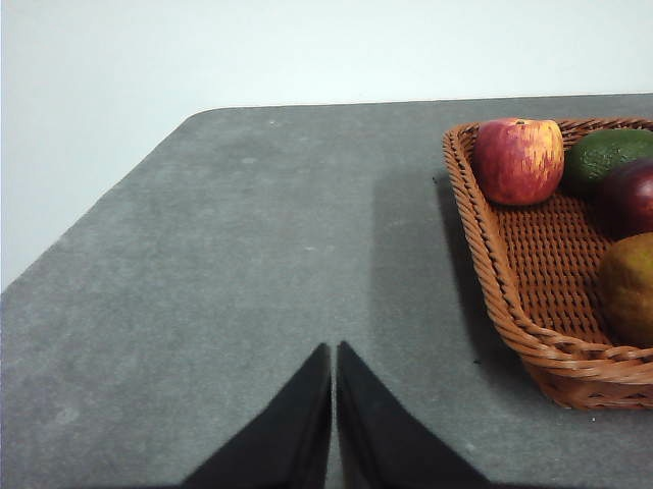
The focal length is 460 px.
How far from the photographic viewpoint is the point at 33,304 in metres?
0.33

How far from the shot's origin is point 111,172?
786 millimetres

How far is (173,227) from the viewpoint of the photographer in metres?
0.41

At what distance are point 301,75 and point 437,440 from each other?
671mm

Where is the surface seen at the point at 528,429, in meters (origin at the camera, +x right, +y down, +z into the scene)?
(0.095, 0.091, 0.229)

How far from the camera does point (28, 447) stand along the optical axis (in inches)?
9.14

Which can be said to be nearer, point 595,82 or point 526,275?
point 526,275

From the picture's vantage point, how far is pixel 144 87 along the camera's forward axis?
70.8 cm

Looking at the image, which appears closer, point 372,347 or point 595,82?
point 372,347

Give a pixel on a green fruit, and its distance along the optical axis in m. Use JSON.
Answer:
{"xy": [607, 155], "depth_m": 0.361}

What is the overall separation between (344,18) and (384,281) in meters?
0.46

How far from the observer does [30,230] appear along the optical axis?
2.757ft

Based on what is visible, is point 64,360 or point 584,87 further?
point 584,87

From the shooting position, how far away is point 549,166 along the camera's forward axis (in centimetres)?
35.6

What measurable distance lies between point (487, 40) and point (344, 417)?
0.66 m

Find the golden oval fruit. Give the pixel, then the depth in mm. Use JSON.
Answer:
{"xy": [628, 287], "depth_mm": 244}

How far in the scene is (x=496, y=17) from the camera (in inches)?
24.77

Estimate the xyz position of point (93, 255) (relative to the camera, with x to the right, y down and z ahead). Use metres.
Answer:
(-0.196, 0.008, 0.380)

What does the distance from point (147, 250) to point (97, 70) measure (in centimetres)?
46.3

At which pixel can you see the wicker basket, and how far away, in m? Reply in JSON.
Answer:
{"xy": [510, 295], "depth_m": 0.221}
